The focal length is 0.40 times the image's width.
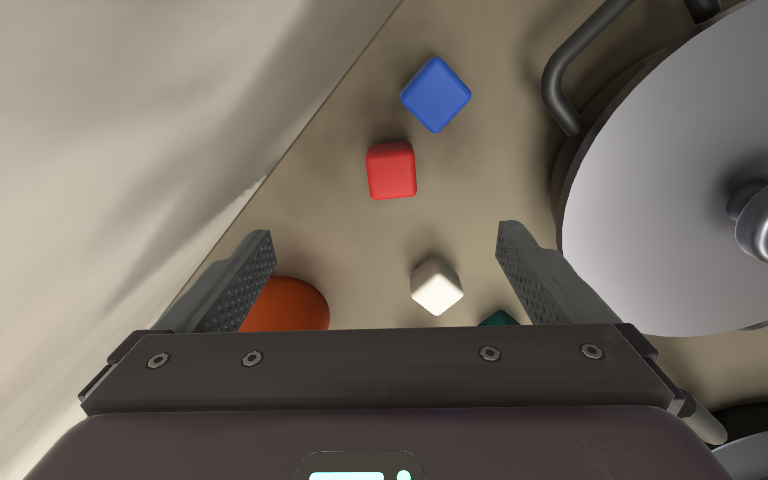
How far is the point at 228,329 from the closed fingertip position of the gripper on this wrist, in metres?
0.078

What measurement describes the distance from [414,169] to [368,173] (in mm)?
28

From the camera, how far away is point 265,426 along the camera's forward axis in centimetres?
5.6

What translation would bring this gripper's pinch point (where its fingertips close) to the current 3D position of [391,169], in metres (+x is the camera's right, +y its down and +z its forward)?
(0.005, -0.044, 0.033)

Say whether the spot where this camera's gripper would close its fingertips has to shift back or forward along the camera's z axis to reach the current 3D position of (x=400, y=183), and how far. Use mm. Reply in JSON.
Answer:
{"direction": "forward", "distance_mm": 37}

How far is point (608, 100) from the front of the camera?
0.578 ft

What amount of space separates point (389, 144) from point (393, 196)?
0.035m

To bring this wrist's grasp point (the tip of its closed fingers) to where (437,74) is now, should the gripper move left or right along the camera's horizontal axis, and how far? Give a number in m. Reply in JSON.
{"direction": "right", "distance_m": 0.028}

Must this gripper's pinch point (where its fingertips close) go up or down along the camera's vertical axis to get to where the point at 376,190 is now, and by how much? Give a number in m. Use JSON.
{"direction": "up", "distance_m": 0.032}

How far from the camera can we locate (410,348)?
71 millimetres

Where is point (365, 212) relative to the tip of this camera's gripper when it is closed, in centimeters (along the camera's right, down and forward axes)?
(-1.4, -2.2, 7.8)

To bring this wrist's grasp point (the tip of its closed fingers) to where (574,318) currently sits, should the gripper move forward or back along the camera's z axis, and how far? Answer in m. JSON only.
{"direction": "back", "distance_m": 0.069}

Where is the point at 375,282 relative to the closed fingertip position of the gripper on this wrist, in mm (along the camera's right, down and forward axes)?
(-7, 34, 107)

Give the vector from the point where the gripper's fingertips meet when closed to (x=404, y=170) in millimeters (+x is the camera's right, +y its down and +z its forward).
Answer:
(12, -43, 33)

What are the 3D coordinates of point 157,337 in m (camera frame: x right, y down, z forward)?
(-0.054, 0.023, 0.078)

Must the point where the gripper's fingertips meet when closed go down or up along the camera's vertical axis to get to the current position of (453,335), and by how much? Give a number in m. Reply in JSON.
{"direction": "down", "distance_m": 0.020}

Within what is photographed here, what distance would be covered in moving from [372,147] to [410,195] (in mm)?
39

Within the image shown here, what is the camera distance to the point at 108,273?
0.265 meters

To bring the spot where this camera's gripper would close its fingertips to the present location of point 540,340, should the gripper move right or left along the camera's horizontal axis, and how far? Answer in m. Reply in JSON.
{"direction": "right", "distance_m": 0.034}

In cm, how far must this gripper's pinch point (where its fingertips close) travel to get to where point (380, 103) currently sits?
9.8
